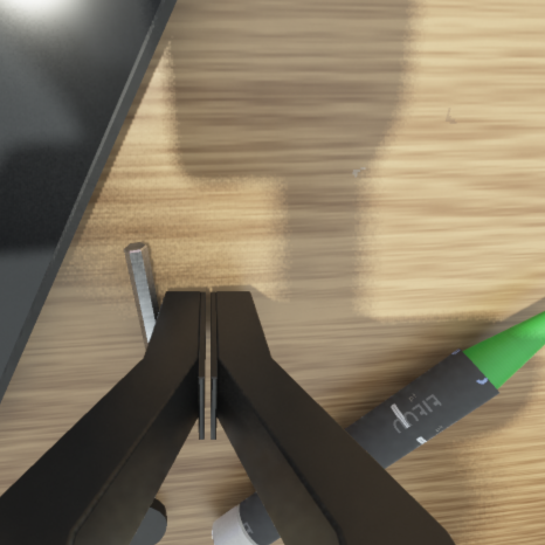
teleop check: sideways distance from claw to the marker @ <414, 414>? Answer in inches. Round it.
right 2 in
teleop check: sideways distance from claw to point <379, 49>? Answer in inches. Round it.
right 1 in
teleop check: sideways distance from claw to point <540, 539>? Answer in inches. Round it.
right 5 in
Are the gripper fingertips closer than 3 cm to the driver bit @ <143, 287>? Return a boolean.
true
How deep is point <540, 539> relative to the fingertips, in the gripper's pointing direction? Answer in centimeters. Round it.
2 cm
